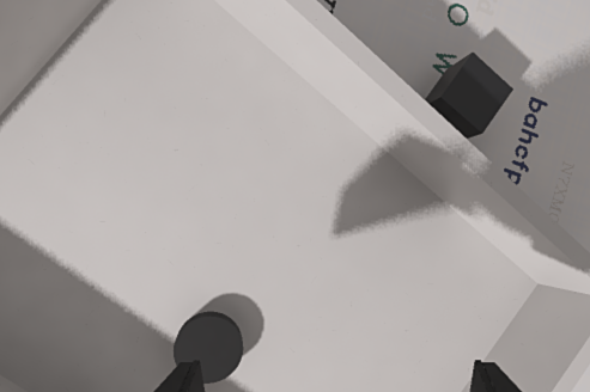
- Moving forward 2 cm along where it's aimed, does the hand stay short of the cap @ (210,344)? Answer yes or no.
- Yes.
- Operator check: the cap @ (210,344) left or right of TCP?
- Left for the cap @ (210,344).
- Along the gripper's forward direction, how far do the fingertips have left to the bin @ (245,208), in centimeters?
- The bin @ (245,208) is 8.6 cm ahead.
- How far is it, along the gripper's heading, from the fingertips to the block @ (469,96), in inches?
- 4.1 in ahead.
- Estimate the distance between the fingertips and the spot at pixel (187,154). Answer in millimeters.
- I estimate 119 mm.
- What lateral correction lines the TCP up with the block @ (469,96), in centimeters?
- Estimate: 5.8 cm to the right.
